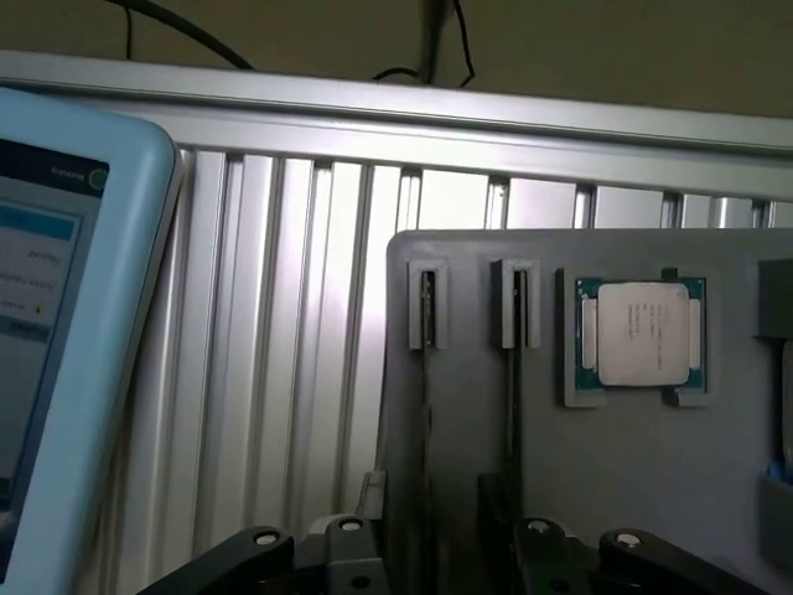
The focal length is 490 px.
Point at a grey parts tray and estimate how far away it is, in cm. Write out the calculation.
Position in the image: (659, 464)
Edges: (383, 411), (776, 411)
Size in the image = 776 − 383 = 393 px
Actual size ≈ 17.0 cm
Distance from the camera = focal length × actual size ÷ size in the image = 490 × 17.0 ÷ 393 = 21.2 cm
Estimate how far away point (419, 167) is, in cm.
21.8
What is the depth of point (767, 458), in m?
0.209
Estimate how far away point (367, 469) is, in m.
0.217
